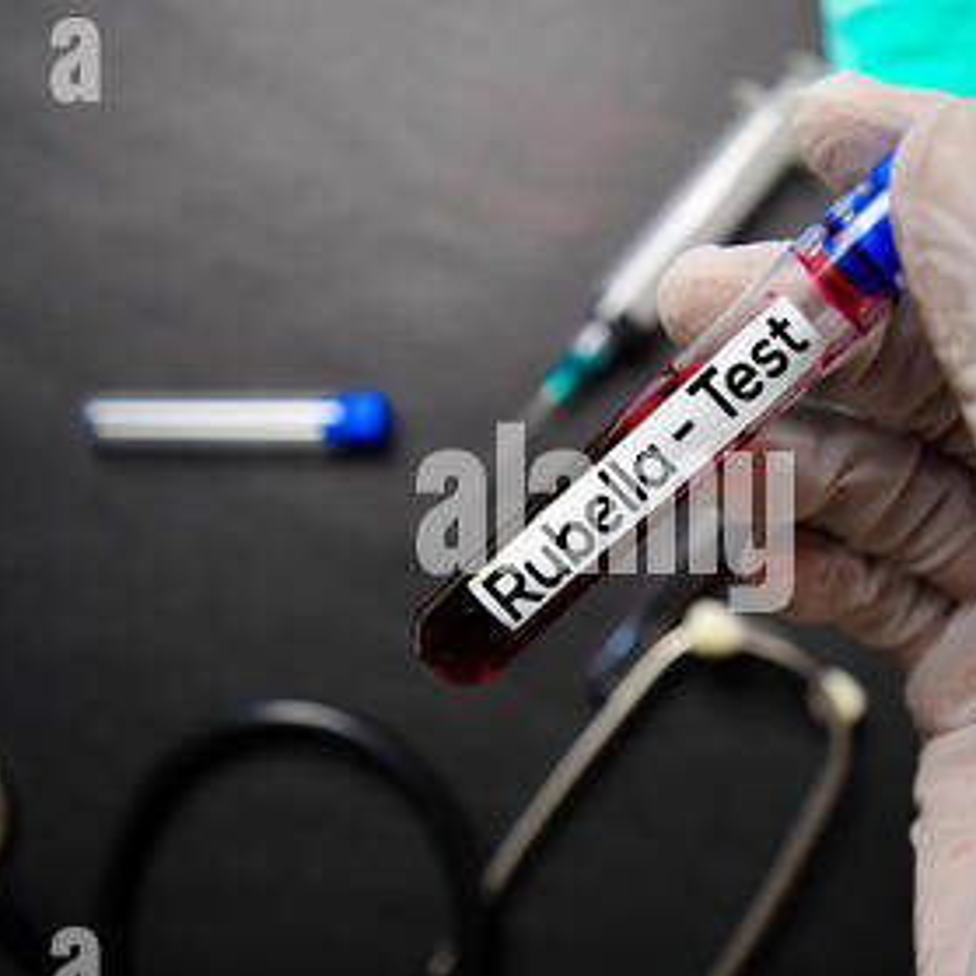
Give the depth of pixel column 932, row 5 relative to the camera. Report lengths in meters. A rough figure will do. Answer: 0.27 m
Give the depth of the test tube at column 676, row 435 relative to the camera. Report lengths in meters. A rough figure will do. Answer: 0.18 m
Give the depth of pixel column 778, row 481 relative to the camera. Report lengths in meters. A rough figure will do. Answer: 0.22 m
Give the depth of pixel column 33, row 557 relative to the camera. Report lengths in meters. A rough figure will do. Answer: 0.31 m
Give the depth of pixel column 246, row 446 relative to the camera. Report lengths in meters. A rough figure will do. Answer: 0.30 m
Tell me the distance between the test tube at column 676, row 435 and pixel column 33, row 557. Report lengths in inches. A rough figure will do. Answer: 8 in
